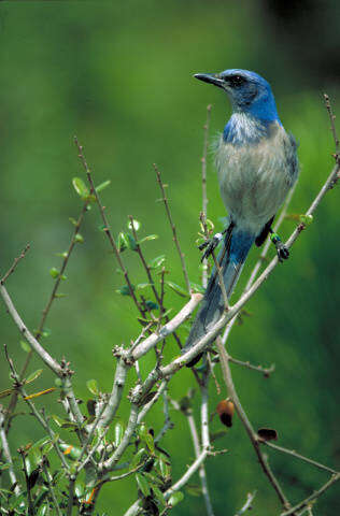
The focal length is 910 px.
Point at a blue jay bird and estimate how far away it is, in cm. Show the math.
Location: (246, 184)
Opposite edges: (193, 364), (261, 79)
Apparent size = √((261 - 193)² + (364 - 79)²) = 293 px
True size ≈ 27.8 cm
Distance from the camera = focal length × true size / apparent size = 910 × 27.8 / 293 = 86.3 cm
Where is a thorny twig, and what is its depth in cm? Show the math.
Location: (203, 186)
Opposite edges: (203, 287), (210, 104)
Apparent size = √((210 - 203)² + (287 - 104)²) = 183 px
True size ≈ 14.1 cm
Distance from the camera = focal length × true size / apparent size = 910 × 14.1 / 183 = 70.1 cm
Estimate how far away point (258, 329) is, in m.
0.73
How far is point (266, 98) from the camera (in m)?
0.89
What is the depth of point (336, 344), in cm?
69.8
